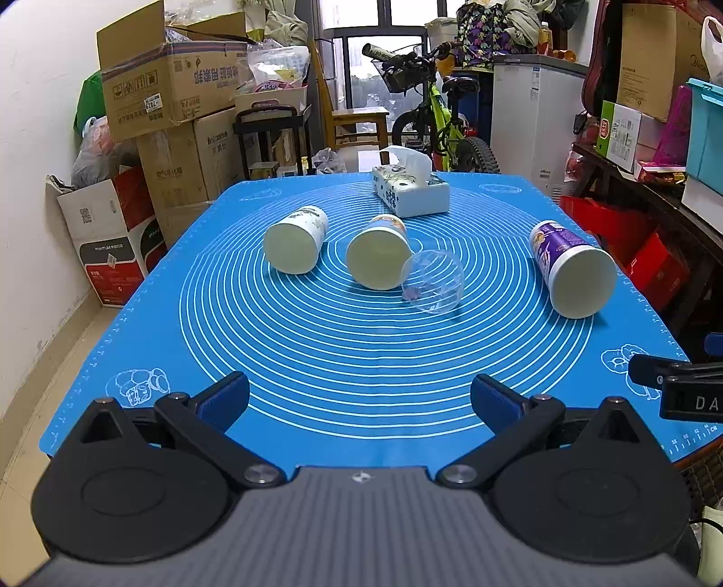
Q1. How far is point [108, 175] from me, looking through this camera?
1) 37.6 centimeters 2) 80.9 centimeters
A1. 2

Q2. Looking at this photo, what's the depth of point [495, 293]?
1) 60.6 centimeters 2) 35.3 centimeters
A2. 2

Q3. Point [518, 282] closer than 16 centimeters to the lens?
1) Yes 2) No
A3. 2

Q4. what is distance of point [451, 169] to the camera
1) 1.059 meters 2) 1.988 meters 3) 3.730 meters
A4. 1

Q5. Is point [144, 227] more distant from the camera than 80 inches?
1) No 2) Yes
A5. 1

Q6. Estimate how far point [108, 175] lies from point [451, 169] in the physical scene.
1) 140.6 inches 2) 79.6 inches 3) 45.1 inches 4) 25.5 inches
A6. 3

